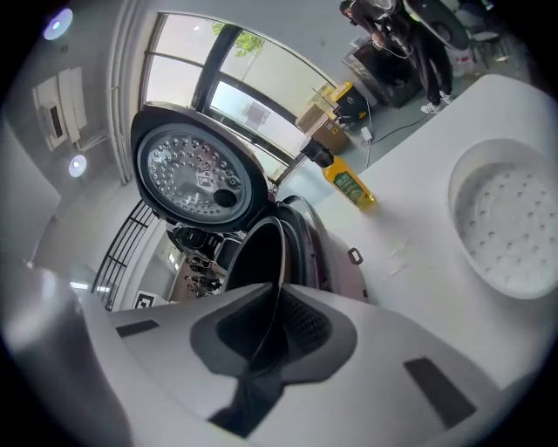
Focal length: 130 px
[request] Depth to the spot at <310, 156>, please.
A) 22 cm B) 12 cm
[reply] A
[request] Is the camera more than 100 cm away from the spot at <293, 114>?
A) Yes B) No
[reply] A
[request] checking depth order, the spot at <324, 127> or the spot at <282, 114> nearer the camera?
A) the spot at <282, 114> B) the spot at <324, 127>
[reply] B
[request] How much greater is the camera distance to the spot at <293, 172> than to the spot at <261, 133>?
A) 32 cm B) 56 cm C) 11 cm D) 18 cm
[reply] B
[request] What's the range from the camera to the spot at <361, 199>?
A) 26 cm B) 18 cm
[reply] A
